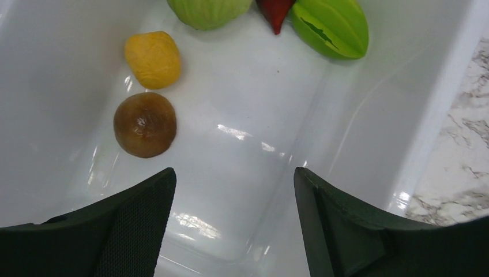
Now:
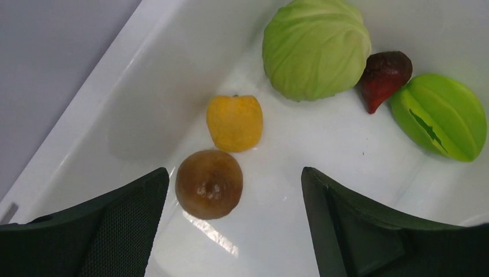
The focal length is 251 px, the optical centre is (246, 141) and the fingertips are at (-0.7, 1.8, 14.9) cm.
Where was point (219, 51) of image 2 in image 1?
out of view
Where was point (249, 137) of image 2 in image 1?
[166, 66]
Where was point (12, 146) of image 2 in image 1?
out of view
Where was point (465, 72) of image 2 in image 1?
out of view
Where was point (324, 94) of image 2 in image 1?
[223, 15]
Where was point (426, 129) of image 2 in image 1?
[317, 32]
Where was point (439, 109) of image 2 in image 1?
[322, 11]
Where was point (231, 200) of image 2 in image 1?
[169, 135]
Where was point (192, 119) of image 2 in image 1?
[117, 66]
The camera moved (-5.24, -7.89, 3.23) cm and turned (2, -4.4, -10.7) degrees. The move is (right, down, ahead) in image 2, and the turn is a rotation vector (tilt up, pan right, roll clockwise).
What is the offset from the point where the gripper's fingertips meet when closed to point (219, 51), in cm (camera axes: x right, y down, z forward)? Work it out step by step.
Match in image 1: out of view, so can't triangulate
Depth: about 22.9 cm
Right of the camera = (x - centre x) * depth / focal length = (219 - 246) * 22.9 / 251 = -2.5 cm
Down from the camera = (y - centre y) * depth / focal length = (51 - 141) * 22.9 / 251 = -8.2 cm
Offset = (right, down, depth) - fingertips = (-2.5, -8.2, 22.9) - (-0.7, 1.8, 14.9) = (-1.8, -10.0, 8.0) cm
Would the fingertips close on that exact spot? no
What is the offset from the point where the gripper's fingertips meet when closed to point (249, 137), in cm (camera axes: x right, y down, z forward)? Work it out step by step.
Match in image 1: (166, 66)
Lens distortion: small
With the camera's turn undone = (166, 66) rotated by (-2, 4.4, 10.7) degrees = (201, 65)
Shift in y = 65 - 137 = -72 px
Pixels from centre = 65 - 141 = -76 px
Depth = (focal length * move down - pixels from centre * move ahead) / shift = (251 * (-7.89) - (-76) * 3.23) / (-72) = (-1980.39 - (-245.48)) / (-72) = -1734.91 / (-72) = 24.1 cm
Right of the camera = (x - centre x) * depth / focal length = (249 - 246) * 24.1 / 251 = 0.3 cm
Down from the camera = (y - centre y) * depth / focal length = (137 - 141) * 24.1 / 251 = -0.4 cm
Offset = (right, down, depth) - fingertips = (0.3, -0.4, 24.1) - (-0.7, 1.8, 14.9) = (1.0, -2.2, 9.2) cm
Would the fingertips close on that exact spot? no
